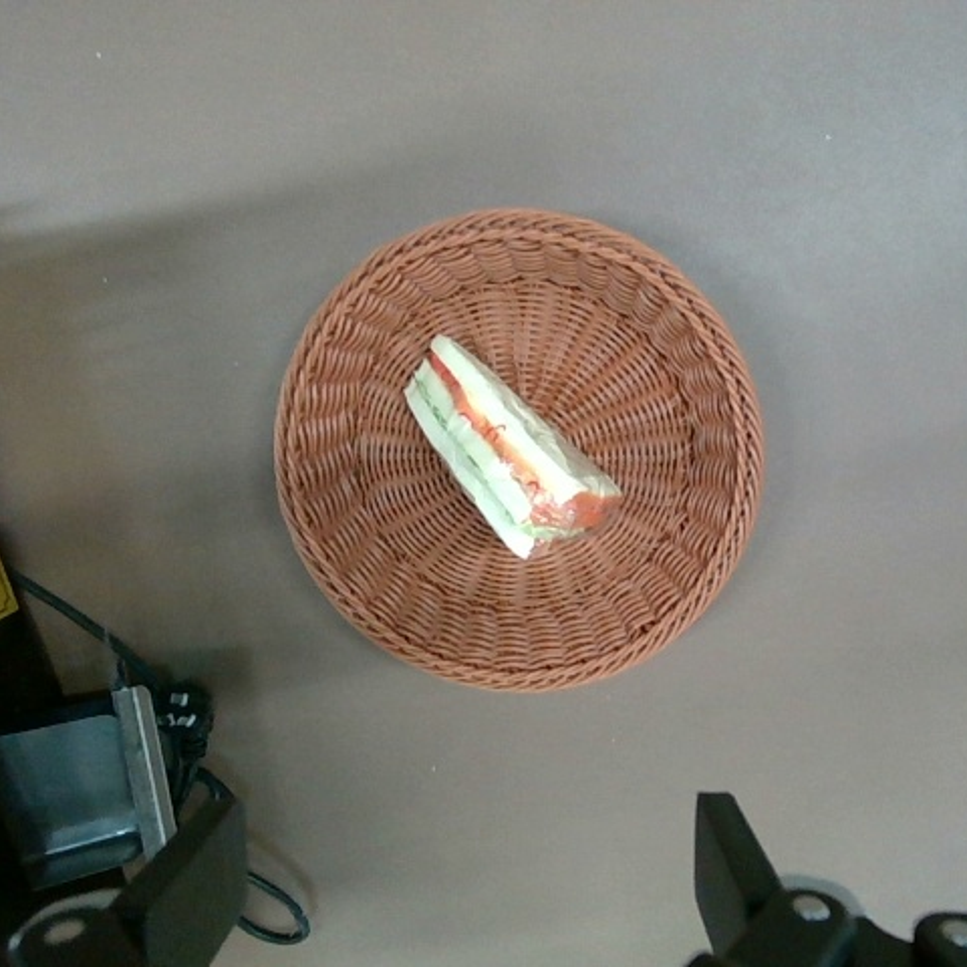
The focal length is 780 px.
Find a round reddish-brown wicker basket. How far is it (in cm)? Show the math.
Position in the image: (335, 506)
Edge pixels: (346, 278), (690, 623)
Span in the image = sqrt((690 - 346)^2 + (623 - 278)^2) = 487 px
Real span ≈ 29.2 cm
Distance = focal length * real span / span in the image = 780 * 29.2 / 487 = 46.8 cm
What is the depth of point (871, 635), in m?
0.554
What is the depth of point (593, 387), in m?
0.496
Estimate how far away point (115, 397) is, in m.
0.506
